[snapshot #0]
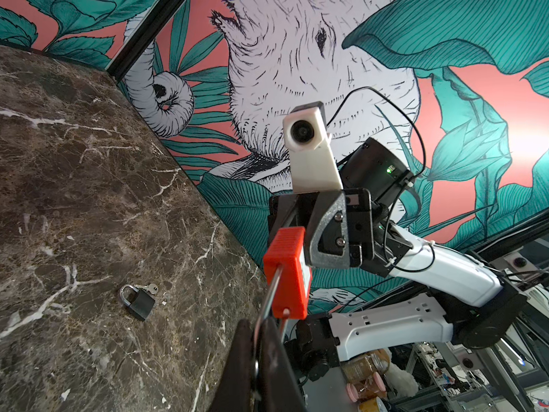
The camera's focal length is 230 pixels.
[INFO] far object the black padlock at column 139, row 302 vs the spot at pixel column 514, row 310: the spot at pixel column 514, row 310
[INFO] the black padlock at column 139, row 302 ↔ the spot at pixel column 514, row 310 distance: 541 mm
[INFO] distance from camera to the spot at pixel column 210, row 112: 651 mm
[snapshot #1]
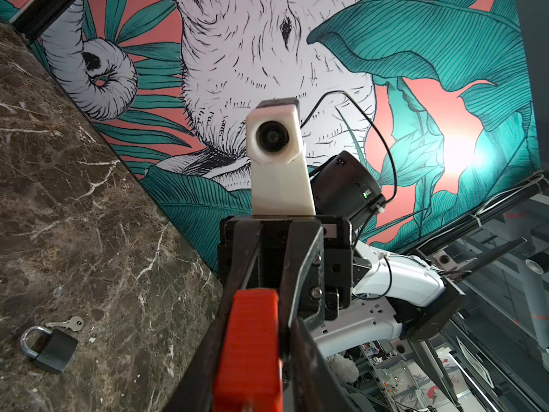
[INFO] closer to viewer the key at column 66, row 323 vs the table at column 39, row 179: the key
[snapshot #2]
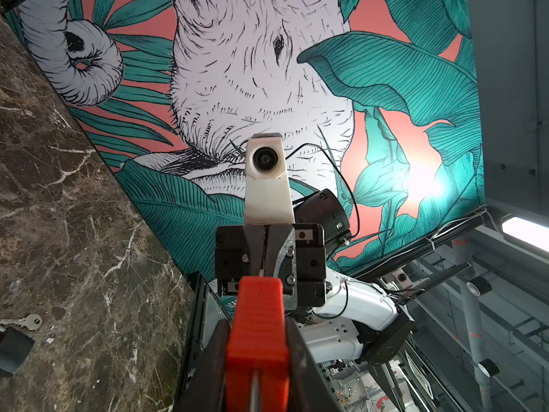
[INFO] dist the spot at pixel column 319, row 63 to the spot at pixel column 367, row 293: 504 mm
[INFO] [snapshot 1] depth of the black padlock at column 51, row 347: 222 mm
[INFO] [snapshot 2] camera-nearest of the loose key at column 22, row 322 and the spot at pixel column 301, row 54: the loose key at column 22, row 322
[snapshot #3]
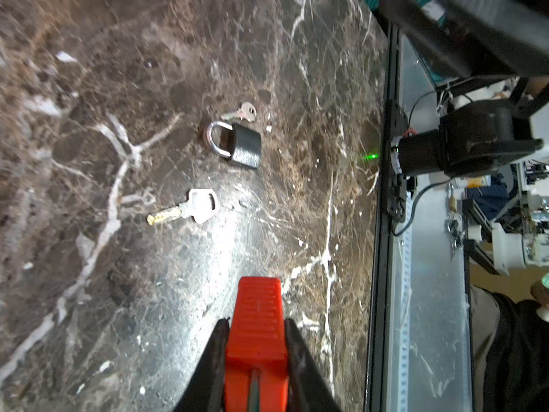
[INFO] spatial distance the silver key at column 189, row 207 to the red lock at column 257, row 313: 102 mm
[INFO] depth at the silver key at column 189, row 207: 166 mm
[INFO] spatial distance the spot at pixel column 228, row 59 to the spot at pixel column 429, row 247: 515 mm
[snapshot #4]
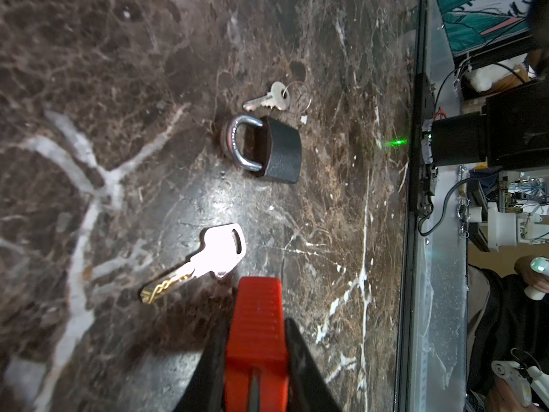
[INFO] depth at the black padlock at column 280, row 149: 127 mm
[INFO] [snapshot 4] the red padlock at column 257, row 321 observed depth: 87 mm
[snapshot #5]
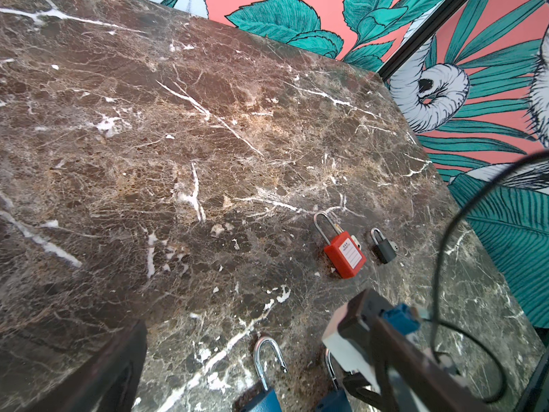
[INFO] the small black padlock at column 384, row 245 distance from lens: 374 mm
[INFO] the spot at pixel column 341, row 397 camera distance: 238 mm
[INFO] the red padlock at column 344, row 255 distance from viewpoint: 309 mm
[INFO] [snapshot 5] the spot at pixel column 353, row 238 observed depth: 358 mm
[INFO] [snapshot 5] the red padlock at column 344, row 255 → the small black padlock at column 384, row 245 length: 103 mm
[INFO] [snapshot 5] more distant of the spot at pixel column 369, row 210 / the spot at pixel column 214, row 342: the spot at pixel column 369, row 210
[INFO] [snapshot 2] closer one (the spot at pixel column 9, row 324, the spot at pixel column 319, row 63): the spot at pixel column 9, row 324
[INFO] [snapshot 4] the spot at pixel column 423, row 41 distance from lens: 398 mm
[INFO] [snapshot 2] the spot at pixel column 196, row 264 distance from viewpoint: 694 mm
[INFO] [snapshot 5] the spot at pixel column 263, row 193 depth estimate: 308 mm
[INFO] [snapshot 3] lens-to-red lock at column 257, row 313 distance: 91 mm
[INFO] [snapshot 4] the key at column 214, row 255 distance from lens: 110 mm
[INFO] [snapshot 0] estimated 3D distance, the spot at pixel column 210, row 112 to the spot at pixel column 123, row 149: 272 mm
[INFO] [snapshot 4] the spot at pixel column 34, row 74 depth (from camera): 64 mm
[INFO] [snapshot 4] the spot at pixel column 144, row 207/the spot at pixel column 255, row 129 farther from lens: the spot at pixel column 255, row 129
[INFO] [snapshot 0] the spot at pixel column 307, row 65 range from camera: 598 mm
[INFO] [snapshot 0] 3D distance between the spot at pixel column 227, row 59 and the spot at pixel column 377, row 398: 1006 mm
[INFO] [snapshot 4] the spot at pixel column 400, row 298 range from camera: 308 mm
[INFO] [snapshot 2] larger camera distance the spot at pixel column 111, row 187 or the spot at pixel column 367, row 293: the spot at pixel column 111, row 187
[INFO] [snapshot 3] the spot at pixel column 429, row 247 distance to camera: 510 mm
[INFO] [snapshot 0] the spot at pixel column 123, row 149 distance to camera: 461 mm
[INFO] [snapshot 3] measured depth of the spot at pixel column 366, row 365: 319 mm
